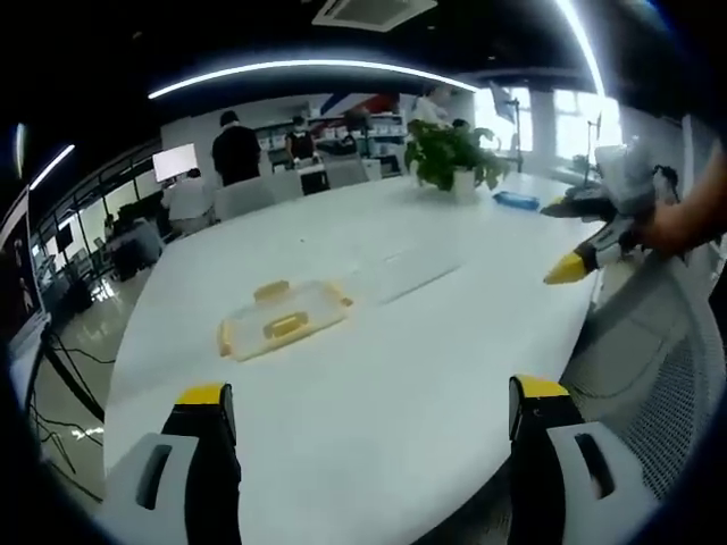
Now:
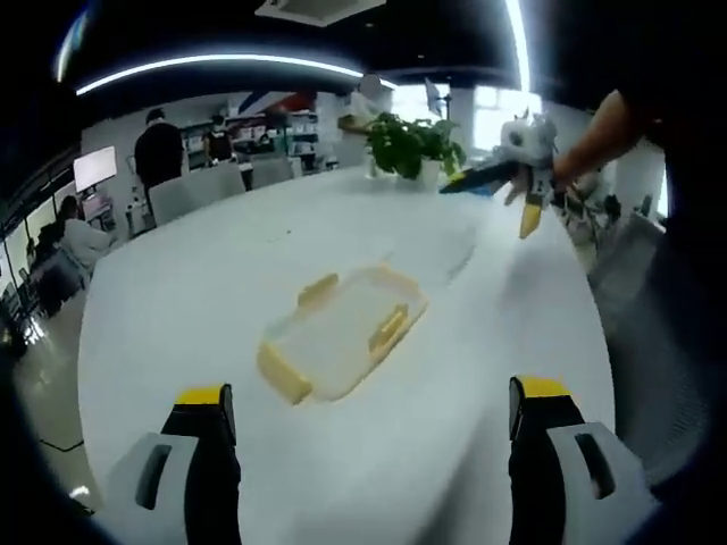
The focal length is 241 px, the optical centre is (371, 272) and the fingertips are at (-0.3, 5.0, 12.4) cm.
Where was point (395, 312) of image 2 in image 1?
[291, 316]
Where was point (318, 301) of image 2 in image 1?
[274, 300]
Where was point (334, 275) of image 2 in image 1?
[285, 282]
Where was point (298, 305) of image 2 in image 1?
[255, 300]
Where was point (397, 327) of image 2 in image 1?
[292, 328]
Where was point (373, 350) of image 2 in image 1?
[269, 338]
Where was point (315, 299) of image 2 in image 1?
[269, 297]
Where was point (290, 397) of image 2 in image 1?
[220, 352]
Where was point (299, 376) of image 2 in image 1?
[226, 342]
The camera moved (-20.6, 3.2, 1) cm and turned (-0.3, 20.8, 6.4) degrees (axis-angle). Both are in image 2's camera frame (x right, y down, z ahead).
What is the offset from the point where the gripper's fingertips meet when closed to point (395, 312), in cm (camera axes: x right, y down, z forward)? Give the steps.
Same point in image 1: (291, 316)
Lens distortion: small
Without the rotation = (291, 316) rotated by (0.3, -20.8, -6.4) degrees = (182, 340)
Disparity in x = 182 - 395 = -213 px
Pixels from centre = 182 - 371 = -189 px
Depth = (focal length * move right - pixels from centre * move ahead) / disparity = (241 * (-20.6) - (-189) * 1) / (-213) = (-4964.6 - (-189)) / (-213) = -4775.6 / (-213) = 22.4 cm
Right of the camera = (x - centre x) * depth / focal length = (395 - 371) * 22.4 / 241 = 2.2 cm
Down from the camera = (y - centre y) * depth / focal length = (312 - 272) * 22.4 / 241 = 3.7 cm
From the fingertips = (right, down, depth) - fingertips = (2.2, 3.7, 22.4) - (-0.3, 5.0, 12.4) = (2.5, -1.3, 10.0) cm
Would the fingertips close on that exact spot? no
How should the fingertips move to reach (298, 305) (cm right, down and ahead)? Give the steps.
Same point in image 1: (255, 300)
Lens distortion: too large to triangulate
Depth ~ 24.5 cm
Right of the camera ~ -7.7 cm
Down from the camera ~ 3.6 cm
From the fingertips = (right, down, depth) - fingertips = (-7.7, 3.6, 24.5) - (-0.3, 5.0, 12.4) = (-7.4, -1.4, 12.1) cm
Would the fingertips close on that exact spot? no
